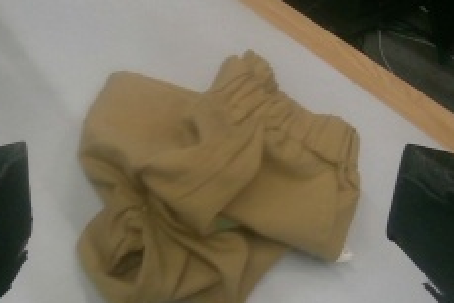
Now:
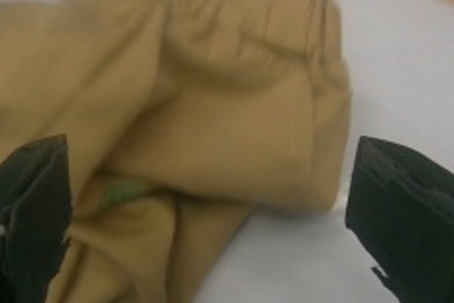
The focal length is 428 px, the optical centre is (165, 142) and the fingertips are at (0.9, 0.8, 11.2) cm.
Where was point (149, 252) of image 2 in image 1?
[234, 264]
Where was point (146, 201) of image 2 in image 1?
[231, 233]
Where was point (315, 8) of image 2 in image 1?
[346, 137]
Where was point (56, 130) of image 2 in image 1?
[206, 187]
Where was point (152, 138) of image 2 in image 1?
[244, 197]
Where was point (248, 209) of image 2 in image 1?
[285, 250]
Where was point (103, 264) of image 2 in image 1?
[201, 267]
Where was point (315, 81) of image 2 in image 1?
[340, 181]
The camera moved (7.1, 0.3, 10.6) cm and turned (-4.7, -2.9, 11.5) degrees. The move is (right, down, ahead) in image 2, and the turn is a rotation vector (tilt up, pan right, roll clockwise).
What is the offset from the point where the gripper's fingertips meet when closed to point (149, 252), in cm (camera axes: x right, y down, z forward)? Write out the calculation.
In image 1: (234, 264)
Lens distortion: small
With the camera's turn undone = (234, 264) rotated by (4.7, 2.9, -11.5) degrees = (274, 210)
Parallax in x = 274 − 149 = 125 px
Pixels from centre = 274 − 165 = 109 px
Depth = (focal length × move right − pixels from centre × move ahead) / parallax = (428 × 7.1 − 109 × 10.6) / 125 = (3038.8 − 1155.4) / 125 = 1883.4 / 125 = 15.1 cm
Right of the camera = (x − centre x) × depth / focal length = (149 − 165) × 15.1 / 428 = -0.6 cm
Down from the camera = (y − centre y) × depth / focal length = (252 − 142) × 15.1 / 428 = 3.9 cm
Offset = (right, down, depth) − fingertips = (-0.6, 3.9, 15.1) − (0.9, 0.8, 11.2) = (-1.5, 3.1, 3.9) cm
Between the fingers? no
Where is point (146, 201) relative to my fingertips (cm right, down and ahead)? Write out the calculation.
In image 1: (231, 233)
Lens distortion: small
With the camera's turn undone = (231, 233) rotated by (4.7, 2.9, -11.5) degrees = (266, 181)
Parallax in x = 266 − 146 = 120 px
Pixels from centre = 266 − 165 = 101 px
Depth = (focal length × move right − pixels from centre × move ahead) / parallax = (428 × 7.1 − 101 × 10.6) / 120 = (3038.8 − 1070.6) / 120 = 1968.2 / 120 = 16.4 cm
Right of the camera = (x − centre x) × depth / focal length = (146 − 165) × 16.4 / 428 = -0.7 cm
Down from the camera = (y − centre y) × depth / focal length = (201 − 142) × 16.4 / 428 = 2.3 cm
Offset = (right, down, depth) − fingertips = (-0.7, 2.3, 16.4) − (0.9, 0.8, 11.2) = (-1.6, 1.5, 5.2) cm
Between the fingers? no
